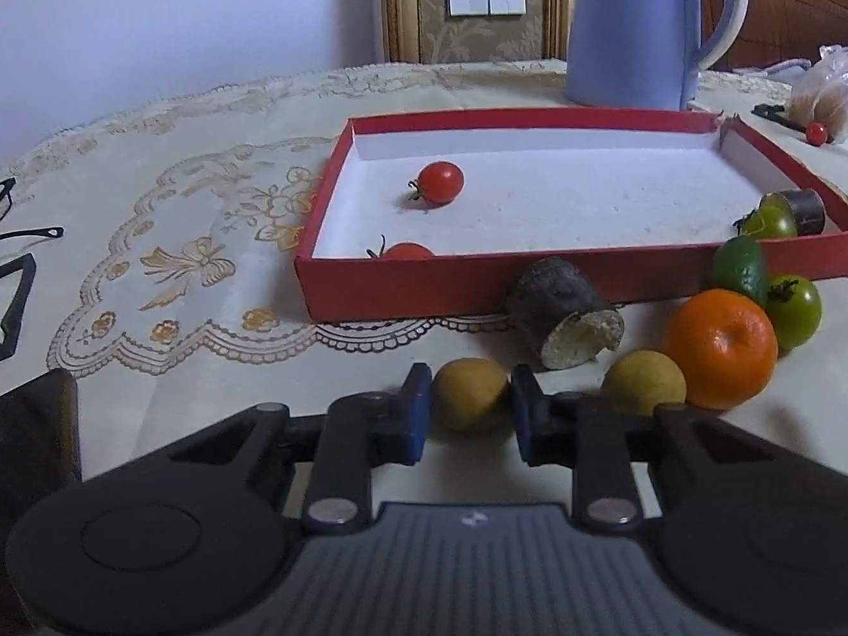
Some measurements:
Estimate the distance that separates the red tomato at (x=439, y=184) and the round orange fruit at (x=722, y=343).
=> 17.9 cm
Estimate the distance that separates the yellowish fruit at (x=471, y=389) and the blue kettle at (x=637, y=49).
=> 40.6 cm
How wide is the red tomato at (x=439, y=184), for grasping purposes?
=> 2.8 cm
How far away from the viewer does the round orange fruit at (x=722, y=343) sit?
=> 14.6 cm
Which of the blue kettle or the red tomato at (x=439, y=184) is the shorter distance from the camera?
=> The red tomato
Which of the yellowish fruit at (x=471, y=389) and the green fruit at (x=740, y=268) is at the greater distance from the camera?
=> The green fruit
